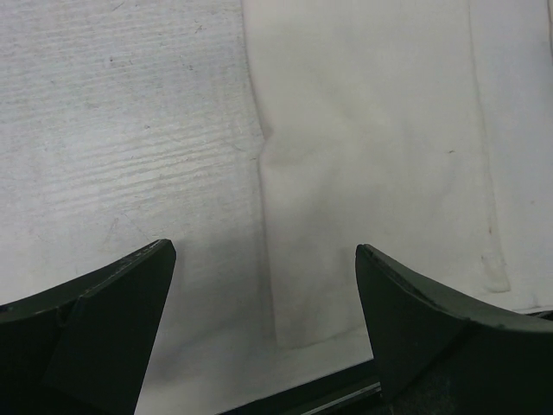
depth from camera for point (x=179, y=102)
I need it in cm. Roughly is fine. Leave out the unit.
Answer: 17
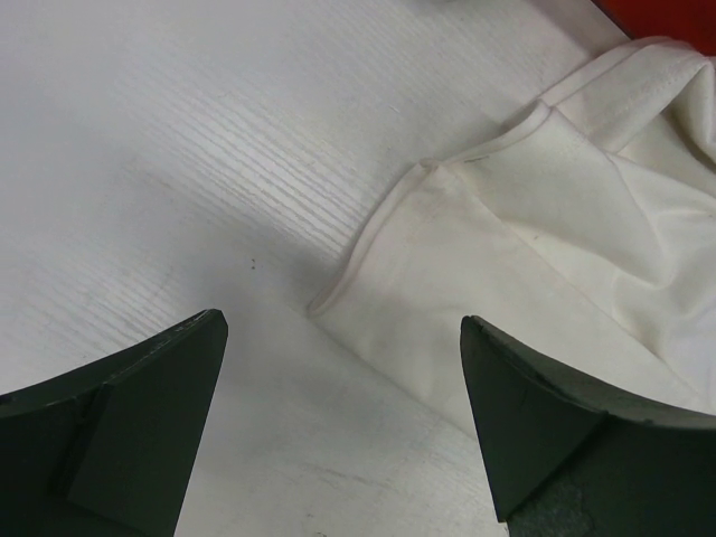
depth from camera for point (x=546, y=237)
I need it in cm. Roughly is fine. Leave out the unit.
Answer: 22
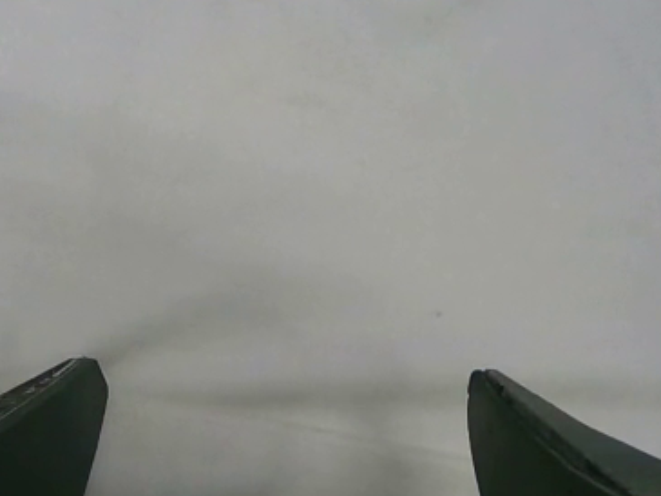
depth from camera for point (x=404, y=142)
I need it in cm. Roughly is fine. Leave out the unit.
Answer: 20
